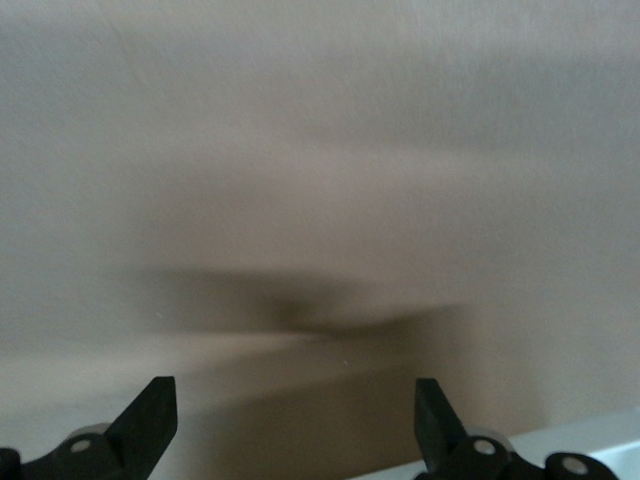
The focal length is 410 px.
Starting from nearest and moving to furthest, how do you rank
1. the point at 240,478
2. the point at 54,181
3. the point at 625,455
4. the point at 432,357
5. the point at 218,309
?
the point at 625,455, the point at 54,181, the point at 218,309, the point at 432,357, the point at 240,478

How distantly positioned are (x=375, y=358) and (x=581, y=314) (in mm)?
111

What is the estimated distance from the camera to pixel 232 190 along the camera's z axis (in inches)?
6.60

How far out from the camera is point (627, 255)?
196 millimetres

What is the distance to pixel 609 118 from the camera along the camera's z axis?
0.165m

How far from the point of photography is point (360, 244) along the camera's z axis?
0.183m

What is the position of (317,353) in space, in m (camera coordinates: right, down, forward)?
(-0.001, 0.059, 0.210)

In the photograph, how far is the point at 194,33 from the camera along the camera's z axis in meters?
0.141

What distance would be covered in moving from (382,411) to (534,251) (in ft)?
0.401

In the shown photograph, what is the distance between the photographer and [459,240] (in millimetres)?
186

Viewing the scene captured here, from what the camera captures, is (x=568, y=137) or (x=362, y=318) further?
(x=362, y=318)

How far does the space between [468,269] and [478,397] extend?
3.54 inches

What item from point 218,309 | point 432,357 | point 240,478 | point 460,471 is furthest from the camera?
point 240,478

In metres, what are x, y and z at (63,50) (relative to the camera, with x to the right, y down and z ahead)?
(-0.089, -0.065, 0.141)

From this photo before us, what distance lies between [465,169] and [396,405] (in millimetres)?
140

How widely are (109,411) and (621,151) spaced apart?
0.281m

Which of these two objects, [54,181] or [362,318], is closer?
[54,181]

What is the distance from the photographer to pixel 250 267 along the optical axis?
7.26 inches

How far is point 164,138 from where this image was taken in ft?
0.514

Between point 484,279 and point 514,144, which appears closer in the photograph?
point 514,144

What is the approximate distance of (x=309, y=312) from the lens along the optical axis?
198 mm

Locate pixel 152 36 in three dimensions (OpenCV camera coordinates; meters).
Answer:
(-0.058, -0.070, 0.141)

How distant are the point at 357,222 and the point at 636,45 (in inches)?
4.89
